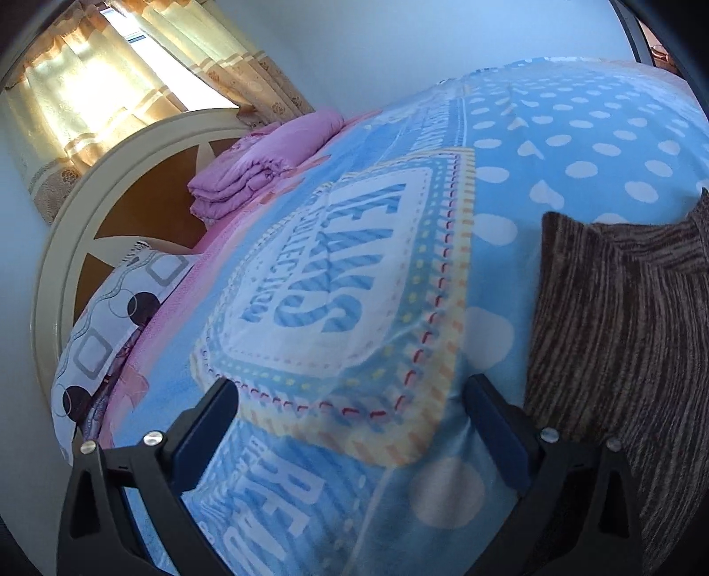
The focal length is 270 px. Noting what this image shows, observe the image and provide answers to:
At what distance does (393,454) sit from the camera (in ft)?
0.312

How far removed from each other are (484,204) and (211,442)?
20.5 centimetres

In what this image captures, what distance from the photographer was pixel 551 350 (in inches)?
3.26

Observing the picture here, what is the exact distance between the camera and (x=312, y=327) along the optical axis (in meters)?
0.182

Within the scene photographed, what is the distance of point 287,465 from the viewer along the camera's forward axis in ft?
0.374

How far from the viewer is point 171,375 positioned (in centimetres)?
25.5

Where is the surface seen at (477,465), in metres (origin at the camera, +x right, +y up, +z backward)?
(0.047, -0.058, -0.076)

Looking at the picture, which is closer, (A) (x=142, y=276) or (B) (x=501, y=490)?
(B) (x=501, y=490)

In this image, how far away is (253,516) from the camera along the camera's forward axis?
101mm

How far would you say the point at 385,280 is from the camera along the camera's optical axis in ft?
0.560

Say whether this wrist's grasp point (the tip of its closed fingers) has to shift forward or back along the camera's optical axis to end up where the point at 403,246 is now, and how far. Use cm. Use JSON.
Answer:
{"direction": "forward", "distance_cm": 5.2}

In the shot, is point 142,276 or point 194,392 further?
point 142,276

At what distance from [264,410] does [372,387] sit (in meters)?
0.074

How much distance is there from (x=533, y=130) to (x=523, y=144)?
0.150 feet

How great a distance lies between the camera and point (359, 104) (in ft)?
5.417

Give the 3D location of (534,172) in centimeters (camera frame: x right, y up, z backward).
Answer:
(14.7, 10.1, -15.6)

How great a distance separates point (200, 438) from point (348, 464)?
6.2 cm

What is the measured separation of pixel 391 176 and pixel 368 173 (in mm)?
60

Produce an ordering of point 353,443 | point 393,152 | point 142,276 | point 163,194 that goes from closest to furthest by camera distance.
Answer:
1. point 353,443
2. point 393,152
3. point 142,276
4. point 163,194

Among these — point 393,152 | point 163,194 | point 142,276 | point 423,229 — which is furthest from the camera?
point 163,194

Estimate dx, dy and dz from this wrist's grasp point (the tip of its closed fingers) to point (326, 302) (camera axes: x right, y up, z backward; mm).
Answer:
(-14, 34, -62)

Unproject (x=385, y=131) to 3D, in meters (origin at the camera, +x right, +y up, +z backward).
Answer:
(0.076, 0.330, -0.447)

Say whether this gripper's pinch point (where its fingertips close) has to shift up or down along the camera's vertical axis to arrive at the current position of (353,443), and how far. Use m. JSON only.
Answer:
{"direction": "down", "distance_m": 0.027}

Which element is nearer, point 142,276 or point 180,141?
point 142,276

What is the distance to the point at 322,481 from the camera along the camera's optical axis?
101 millimetres

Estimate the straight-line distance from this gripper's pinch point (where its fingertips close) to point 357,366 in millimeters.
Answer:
9

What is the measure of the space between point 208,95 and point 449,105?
1.092 m
